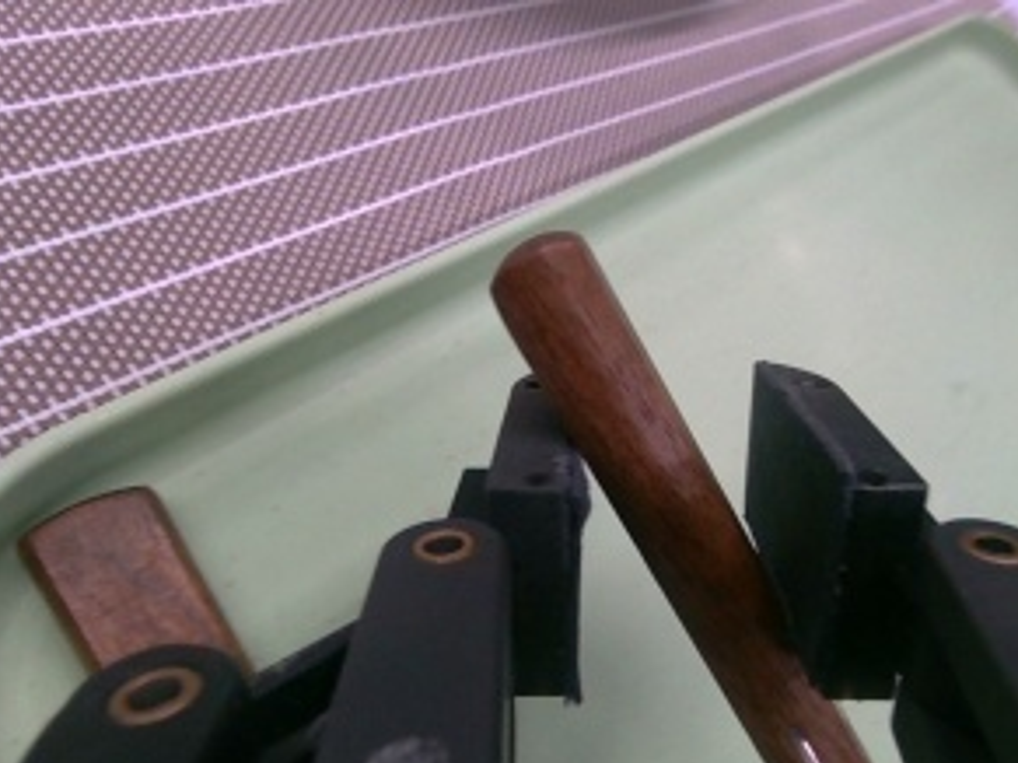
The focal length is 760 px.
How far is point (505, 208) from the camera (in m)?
0.16
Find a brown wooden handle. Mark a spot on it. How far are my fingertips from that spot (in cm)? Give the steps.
Where the fingertips would meet: pixel (659, 433), depth ≈ 11.2 cm
Brown wooden handle: pixel (634, 456), depth ≈ 8.3 cm
Ahead = object depth − fingertip depth = 8.3 − 11.2 = -2.9 cm
Right of the fingertips ≈ -0.5 cm
Down from the fingertips ≈ 0.2 cm
Distance = √(ahead² + right² + down²) = √((-2.9)² + (-0.5)² + 0.2²) = 2.9 cm
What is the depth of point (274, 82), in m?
0.15
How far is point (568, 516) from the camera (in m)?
0.08
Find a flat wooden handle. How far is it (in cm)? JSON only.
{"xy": [110, 572], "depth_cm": 9.4}
